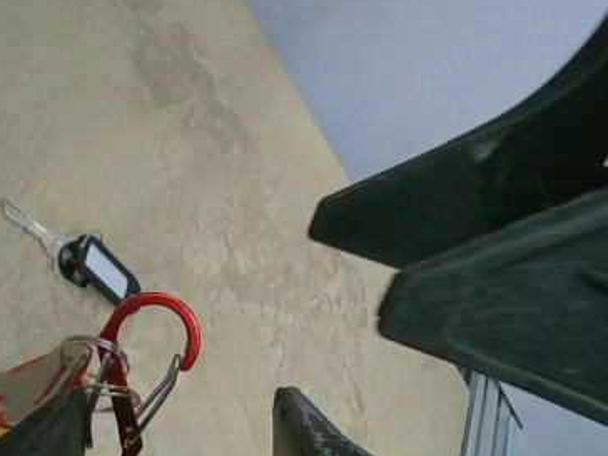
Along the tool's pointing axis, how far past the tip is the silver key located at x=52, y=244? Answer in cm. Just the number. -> 13.4
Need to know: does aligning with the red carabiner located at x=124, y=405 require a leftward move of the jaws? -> Yes
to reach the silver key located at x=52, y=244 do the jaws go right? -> No
